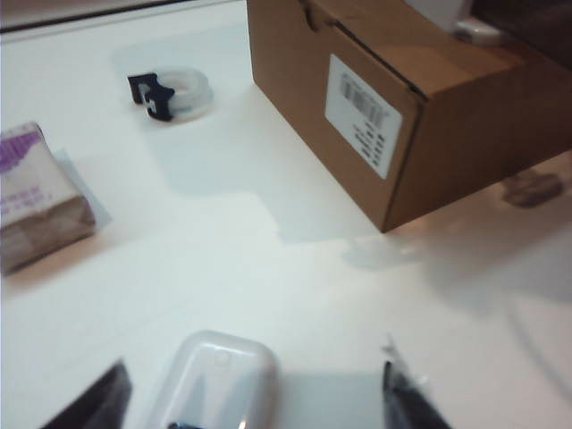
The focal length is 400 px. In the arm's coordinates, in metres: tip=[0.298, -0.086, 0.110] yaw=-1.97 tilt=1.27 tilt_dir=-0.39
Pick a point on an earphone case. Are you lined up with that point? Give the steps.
Earphone case: at (215, 385)
Going straight down, the gripper lands: below the image
Error right in the image ≈ -0.022 m
Error up in the image ≈ 0.021 m
Image right, in the arm's axes = (cos(yaw), sin(yaw)) = (cos(-1.97), sin(-1.97)) = (-0.389, -0.921)
Image up, in the arm's axes = (-sin(yaw), cos(yaw)) = (0.921, -0.389)
Move = error right × image right + error up × image up = -0.022 × (-0.389, -0.921) + 0.021 × (0.921, -0.389) = (0.028, 0.012) m
Target = tip + move = (0.298, -0.086) + (0.028, 0.012) = (0.326, -0.074) m
Length of the move = √(0.028² + 0.012²) = 0.030 m
Lined up (within 0.02 m)? 0.030 ≥ 0.02, so no
